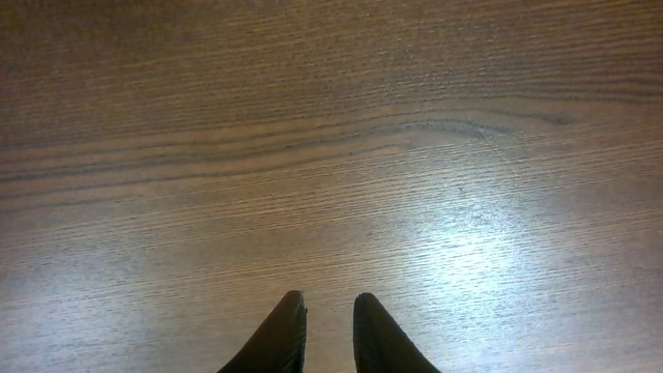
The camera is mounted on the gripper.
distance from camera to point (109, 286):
22.9 centimetres
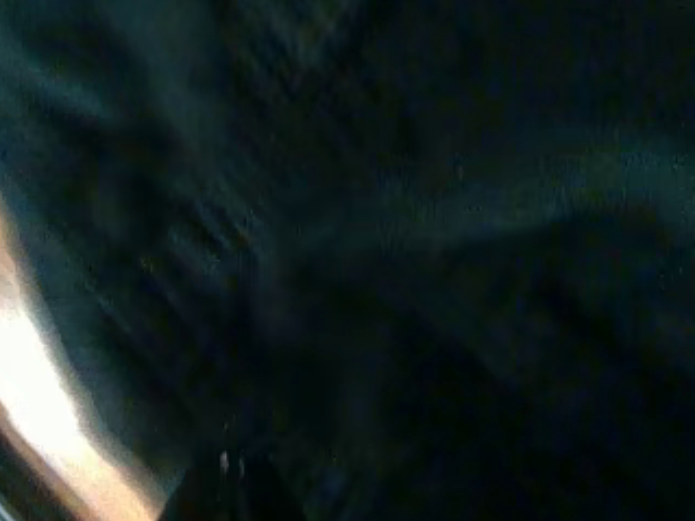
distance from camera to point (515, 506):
20.3 centimetres
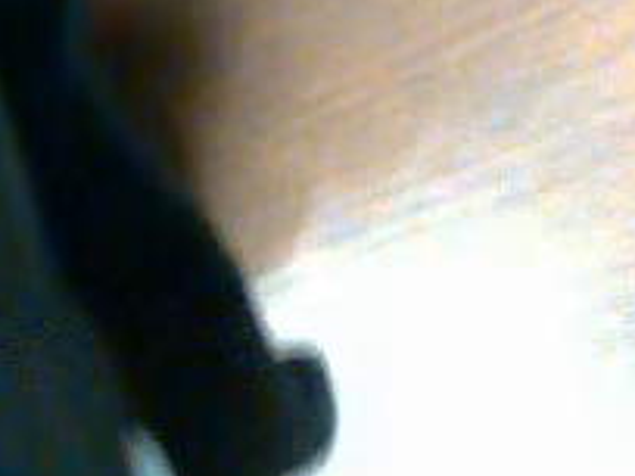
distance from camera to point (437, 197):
9.7 centimetres
